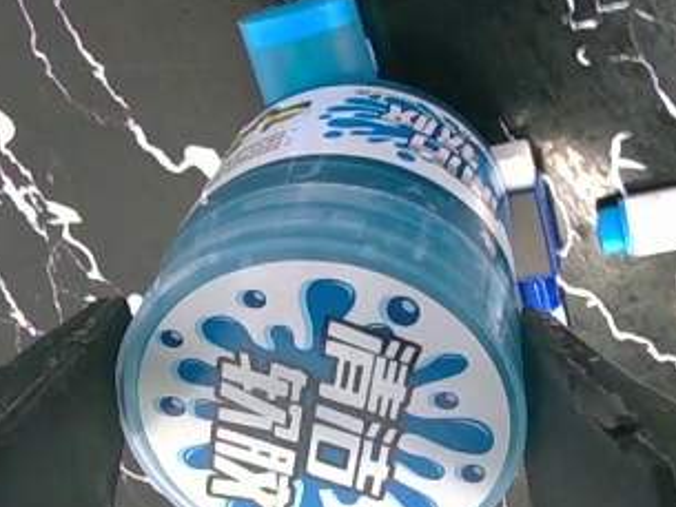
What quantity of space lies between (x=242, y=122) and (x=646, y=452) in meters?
0.144

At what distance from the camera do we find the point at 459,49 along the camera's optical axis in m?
0.187

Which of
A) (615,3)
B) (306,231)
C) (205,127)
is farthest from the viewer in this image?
(205,127)

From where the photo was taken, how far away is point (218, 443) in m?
0.133

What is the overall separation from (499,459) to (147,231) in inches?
5.20

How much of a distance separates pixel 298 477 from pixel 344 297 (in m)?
0.032

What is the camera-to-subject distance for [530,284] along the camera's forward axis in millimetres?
200

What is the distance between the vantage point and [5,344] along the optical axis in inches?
10.44

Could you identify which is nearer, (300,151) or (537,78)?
(300,151)

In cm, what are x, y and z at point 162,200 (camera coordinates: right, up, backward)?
(-4.6, 1.4, -22.6)

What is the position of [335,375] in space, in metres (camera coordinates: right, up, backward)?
(0.000, -0.017, -0.126)

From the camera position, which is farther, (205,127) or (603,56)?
(205,127)

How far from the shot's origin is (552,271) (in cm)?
19.6

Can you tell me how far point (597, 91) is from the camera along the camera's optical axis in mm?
184

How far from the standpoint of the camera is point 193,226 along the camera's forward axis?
0.438 ft

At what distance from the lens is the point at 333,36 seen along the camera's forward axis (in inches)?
7.01

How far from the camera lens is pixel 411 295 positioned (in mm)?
118

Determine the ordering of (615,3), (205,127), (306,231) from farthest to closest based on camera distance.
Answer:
(205,127) → (615,3) → (306,231)

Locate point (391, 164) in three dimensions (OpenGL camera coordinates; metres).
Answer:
(0.008, 0.014, -0.134)

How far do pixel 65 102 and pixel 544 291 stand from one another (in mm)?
128

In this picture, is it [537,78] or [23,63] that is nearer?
[537,78]

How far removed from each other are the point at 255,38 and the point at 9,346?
0.456 feet

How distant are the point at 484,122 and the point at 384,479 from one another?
92mm
